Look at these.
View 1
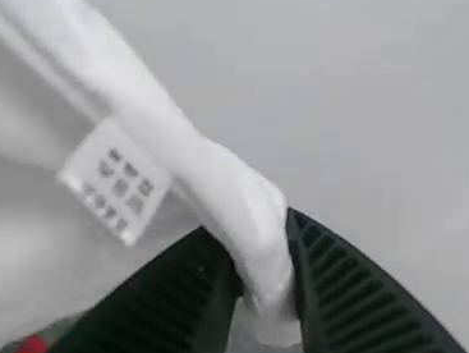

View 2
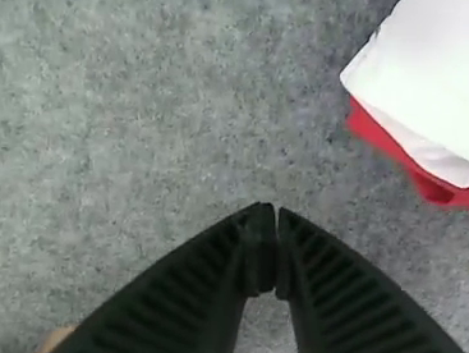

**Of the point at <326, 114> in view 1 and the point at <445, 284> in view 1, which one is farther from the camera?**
point at <445, 284> in view 1

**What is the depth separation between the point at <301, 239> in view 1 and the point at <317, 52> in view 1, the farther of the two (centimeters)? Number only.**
46.2

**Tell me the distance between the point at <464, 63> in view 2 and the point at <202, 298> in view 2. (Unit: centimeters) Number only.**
11.7

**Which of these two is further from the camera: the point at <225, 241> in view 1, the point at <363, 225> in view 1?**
point at <363, 225> in view 1

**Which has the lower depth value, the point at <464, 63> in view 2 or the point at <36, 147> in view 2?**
point at <464, 63> in view 2

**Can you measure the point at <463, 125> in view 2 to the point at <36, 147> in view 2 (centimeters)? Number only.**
16.9

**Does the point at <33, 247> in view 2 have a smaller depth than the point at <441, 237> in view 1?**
yes

